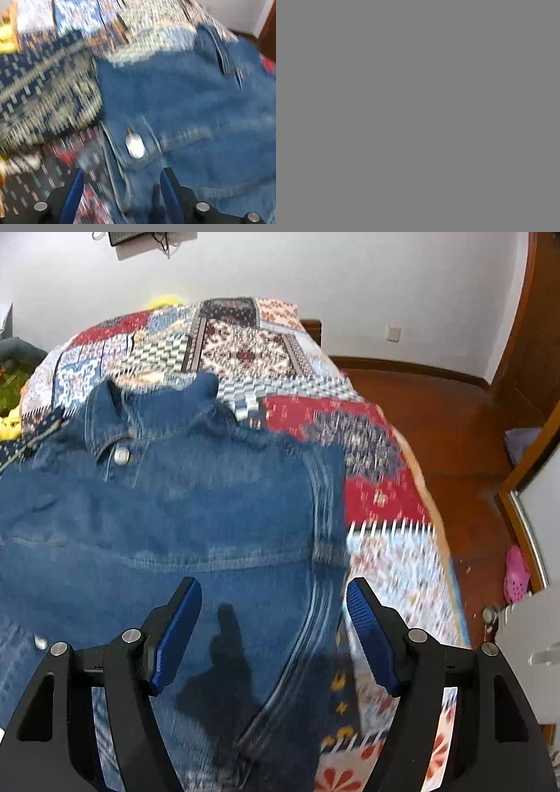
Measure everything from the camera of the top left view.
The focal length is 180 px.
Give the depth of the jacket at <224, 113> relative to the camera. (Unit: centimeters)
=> 22.8
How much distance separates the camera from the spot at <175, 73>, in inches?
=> 10.1
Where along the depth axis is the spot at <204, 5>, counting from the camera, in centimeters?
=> 144.4
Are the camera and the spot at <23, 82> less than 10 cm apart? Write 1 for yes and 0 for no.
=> 0
